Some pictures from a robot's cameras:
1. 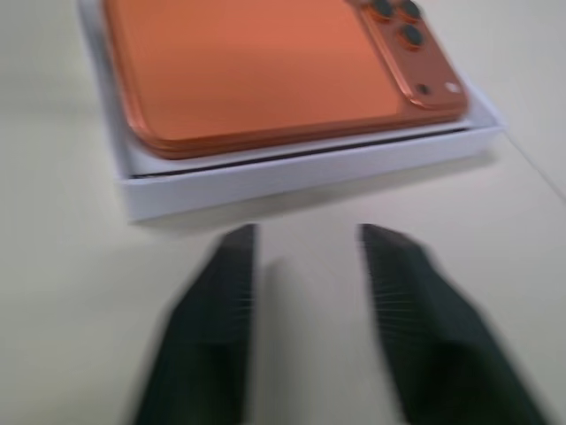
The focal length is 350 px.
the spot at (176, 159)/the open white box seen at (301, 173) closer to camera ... the spot at (176, 159)
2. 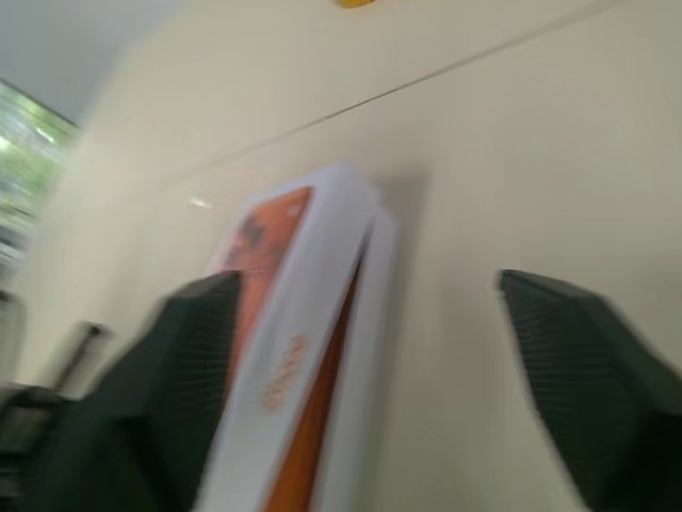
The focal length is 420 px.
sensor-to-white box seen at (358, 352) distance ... 7 inches
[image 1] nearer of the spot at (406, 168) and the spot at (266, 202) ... the spot at (266, 202)
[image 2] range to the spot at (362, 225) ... 7 inches
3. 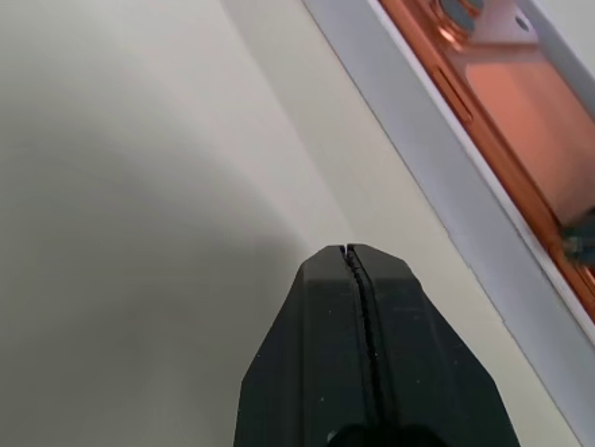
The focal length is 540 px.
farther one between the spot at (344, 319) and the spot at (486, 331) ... the spot at (486, 331)
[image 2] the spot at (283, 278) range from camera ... 6 inches
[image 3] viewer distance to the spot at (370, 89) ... 6 inches
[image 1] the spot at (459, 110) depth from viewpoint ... 7 inches
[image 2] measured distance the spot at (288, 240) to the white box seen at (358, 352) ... 2 inches
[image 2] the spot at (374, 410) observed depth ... 7 inches
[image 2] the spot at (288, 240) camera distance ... 7 inches
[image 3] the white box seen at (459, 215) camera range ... 6 inches
